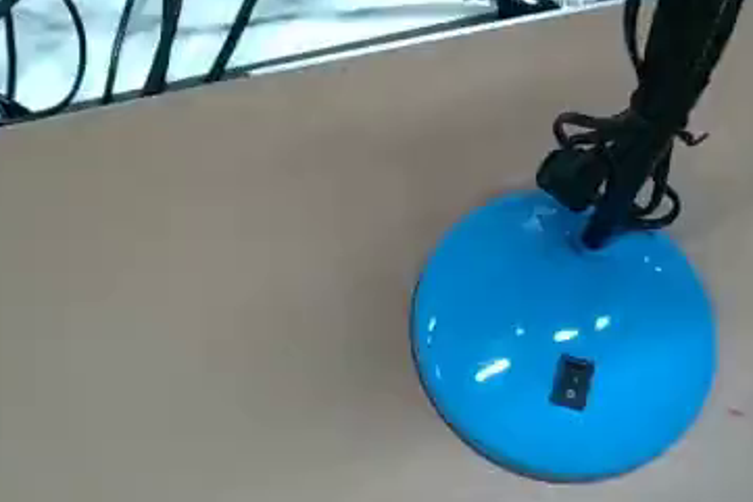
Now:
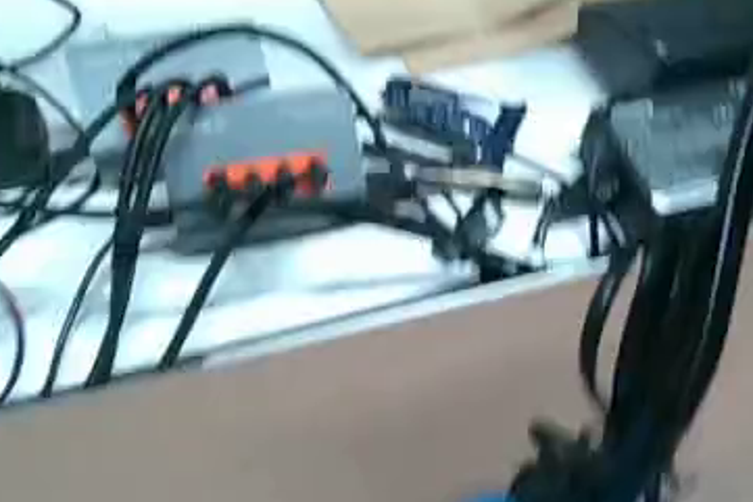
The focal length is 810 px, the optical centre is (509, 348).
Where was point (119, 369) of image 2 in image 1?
[172, 79]
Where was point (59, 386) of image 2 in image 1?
[118, 91]
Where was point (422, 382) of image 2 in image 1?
[450, 99]
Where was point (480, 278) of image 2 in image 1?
[498, 13]
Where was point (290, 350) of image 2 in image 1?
[329, 66]
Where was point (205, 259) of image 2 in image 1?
out of view
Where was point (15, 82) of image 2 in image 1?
out of view
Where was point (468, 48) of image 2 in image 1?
out of view
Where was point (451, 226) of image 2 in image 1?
out of view
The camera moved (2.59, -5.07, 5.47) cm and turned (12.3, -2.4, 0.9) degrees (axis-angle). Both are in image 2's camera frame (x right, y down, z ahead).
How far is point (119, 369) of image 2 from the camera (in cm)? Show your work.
In image 1: (172, 79)
Lens distortion: small
Without the rotation = (172, 79) rotated by (-12.3, 2.4, -0.9) degrees = (223, 269)
Disparity in x = 223 - 119 = 104 px
Pixels from centre = 223 - 509 = -286 px
Depth = (focal length · move right - pixels from centre · move ahead) / disparity = (810 · 2.59 - (-286) · 5.47) / 104 = (2097.9 - (-1564.42)) / 104 = 3662.32 / 104 = 35.2 cm
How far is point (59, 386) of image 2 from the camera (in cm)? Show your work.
In image 1: (118, 91)
Lens distortion: small
Without the rotation = (118, 91) rotated by (-12.3, 2.4, -0.9) degrees = (172, 281)
Disparity in x = 172 - 59 = 113 px
Pixels from centre = 172 - 509 = -337 px
Depth = (focal length · move right - pixels from centre · move ahead) / disparity = (810 · 2.59 - (-337) · 5.47) / 113 = (2097.9 - (-1843.39)) / 113 = 3941.29 / 113 = 34.9 cm
